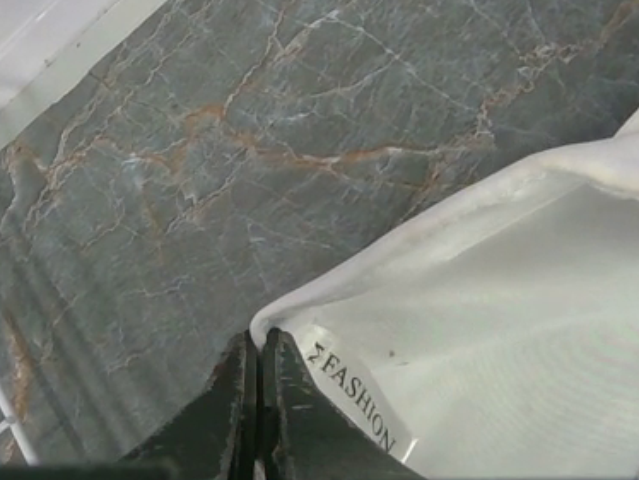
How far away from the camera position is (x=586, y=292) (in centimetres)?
16.2

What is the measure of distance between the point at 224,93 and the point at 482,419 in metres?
0.119

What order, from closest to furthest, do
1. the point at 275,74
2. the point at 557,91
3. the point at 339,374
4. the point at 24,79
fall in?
the point at 339,374 → the point at 557,91 → the point at 275,74 → the point at 24,79

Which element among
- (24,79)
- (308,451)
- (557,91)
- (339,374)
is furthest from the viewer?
(24,79)

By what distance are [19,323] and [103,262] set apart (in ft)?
0.128

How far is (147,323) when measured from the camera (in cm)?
20.5

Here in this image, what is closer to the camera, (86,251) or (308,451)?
(308,451)

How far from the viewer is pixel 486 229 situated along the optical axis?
0.525 ft

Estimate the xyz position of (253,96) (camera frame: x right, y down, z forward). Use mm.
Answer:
(-20, -43, 202)

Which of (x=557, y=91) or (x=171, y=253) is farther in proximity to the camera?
(x=171, y=253)

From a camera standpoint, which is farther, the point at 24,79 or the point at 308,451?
the point at 24,79

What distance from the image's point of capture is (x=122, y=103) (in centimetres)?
21.5

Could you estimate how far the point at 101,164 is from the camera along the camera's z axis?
215mm

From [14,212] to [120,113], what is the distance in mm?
52

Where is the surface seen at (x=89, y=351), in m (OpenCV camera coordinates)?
(-0.074, 0.036, 0.210)

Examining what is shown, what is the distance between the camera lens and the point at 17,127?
0.753 ft

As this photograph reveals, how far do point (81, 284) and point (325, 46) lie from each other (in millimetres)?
107

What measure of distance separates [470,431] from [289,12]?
0.129 meters

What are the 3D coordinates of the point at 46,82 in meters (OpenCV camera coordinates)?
(-0.097, -0.056, 0.232)

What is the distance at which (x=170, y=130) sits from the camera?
209 mm

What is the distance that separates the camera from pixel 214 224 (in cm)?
20.2

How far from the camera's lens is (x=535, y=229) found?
16.0cm
